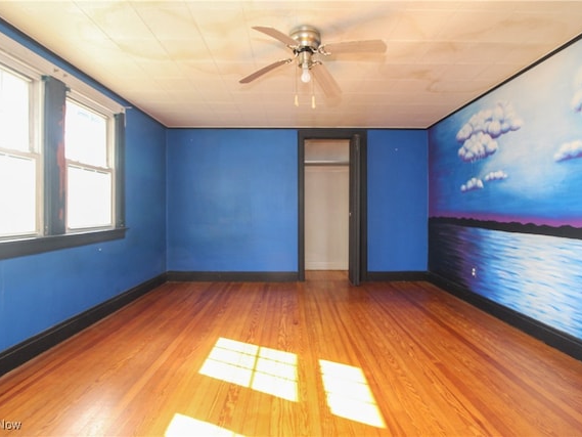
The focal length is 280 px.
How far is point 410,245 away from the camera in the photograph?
480cm

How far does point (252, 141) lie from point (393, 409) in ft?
13.5

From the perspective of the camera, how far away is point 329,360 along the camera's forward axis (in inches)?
87.8

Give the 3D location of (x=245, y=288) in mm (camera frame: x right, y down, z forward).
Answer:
(-700, 1080, 4384)

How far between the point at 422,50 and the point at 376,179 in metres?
2.54

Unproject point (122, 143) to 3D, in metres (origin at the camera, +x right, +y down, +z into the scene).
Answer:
(-2.10, -0.93, 3.51)

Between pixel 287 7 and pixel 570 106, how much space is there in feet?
8.03

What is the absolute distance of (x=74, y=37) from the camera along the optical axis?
2.24 metres

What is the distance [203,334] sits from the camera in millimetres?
2720

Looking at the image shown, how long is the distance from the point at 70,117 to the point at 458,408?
4.00 meters

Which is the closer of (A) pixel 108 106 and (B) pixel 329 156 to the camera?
(A) pixel 108 106

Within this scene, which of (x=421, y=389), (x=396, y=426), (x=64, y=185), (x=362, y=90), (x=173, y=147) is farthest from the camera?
(x=173, y=147)

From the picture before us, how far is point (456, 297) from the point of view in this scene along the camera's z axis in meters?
3.84

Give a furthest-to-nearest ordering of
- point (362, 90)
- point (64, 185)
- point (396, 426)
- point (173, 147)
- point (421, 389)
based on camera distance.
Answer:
point (173, 147), point (362, 90), point (64, 185), point (421, 389), point (396, 426)

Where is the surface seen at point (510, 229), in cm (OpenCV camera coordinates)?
(232, 12, 298)

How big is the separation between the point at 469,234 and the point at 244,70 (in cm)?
334

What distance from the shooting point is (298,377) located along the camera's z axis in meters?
2.02

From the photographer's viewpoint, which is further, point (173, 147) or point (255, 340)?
point (173, 147)

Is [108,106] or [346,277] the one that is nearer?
[108,106]

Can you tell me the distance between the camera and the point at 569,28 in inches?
83.8

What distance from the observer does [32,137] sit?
2341 mm

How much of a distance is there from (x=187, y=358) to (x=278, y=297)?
176 cm

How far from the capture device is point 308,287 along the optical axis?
443 centimetres
